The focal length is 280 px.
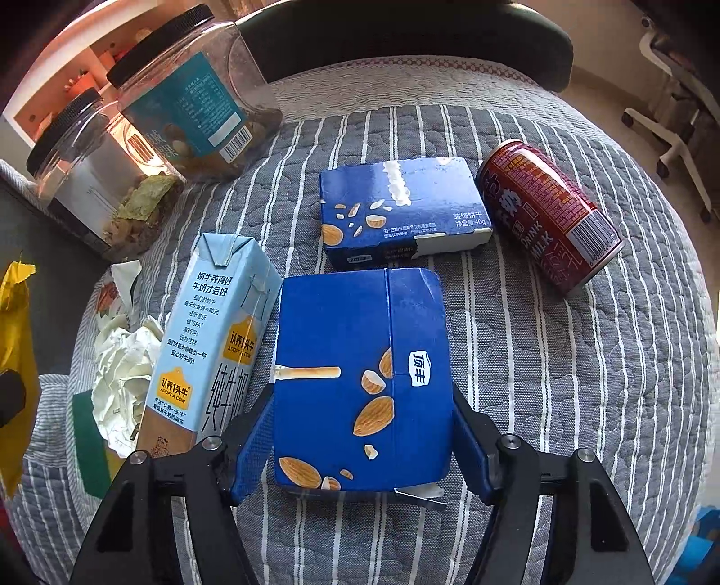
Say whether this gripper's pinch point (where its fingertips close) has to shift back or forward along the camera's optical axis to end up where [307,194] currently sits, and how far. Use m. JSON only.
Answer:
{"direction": "forward", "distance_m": 0.047}

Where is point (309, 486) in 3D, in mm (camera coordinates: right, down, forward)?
(-19, 64, 89)

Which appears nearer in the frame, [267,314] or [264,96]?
[267,314]

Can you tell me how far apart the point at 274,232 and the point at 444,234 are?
10.9 cm

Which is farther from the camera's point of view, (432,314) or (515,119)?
(515,119)

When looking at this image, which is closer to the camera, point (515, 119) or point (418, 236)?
point (418, 236)

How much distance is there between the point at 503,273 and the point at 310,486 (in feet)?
0.479

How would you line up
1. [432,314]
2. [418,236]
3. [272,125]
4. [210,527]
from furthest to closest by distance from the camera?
[272,125]
[418,236]
[432,314]
[210,527]

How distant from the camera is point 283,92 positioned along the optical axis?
0.236 meters

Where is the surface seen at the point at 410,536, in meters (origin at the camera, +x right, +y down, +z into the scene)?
(0.026, 0.114, 0.109)

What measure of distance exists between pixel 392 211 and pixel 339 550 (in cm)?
18.5

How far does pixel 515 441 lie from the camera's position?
0.236ft

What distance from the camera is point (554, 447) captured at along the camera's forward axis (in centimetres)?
11.0

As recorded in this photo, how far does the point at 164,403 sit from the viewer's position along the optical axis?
0.094m

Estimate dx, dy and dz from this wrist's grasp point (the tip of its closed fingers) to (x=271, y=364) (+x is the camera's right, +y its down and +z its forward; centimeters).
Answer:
(-5.1, -1.0, 1.9)

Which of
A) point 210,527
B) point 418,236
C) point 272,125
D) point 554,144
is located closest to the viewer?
point 210,527

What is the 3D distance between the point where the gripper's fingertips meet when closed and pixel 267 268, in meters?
0.078

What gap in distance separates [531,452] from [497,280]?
0.340ft

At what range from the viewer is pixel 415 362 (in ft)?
0.334

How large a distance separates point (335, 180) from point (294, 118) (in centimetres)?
14.0

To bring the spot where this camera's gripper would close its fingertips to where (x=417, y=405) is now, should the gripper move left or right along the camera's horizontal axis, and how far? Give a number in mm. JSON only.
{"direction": "right", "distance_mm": 20}

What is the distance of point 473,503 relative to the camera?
0.109 meters

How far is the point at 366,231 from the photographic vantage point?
136 millimetres

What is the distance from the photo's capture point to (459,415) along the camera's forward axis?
9.2cm

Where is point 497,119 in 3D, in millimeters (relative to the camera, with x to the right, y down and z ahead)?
(115, -166, 169)

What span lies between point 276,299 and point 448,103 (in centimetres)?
21.9

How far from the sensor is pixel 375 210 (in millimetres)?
139
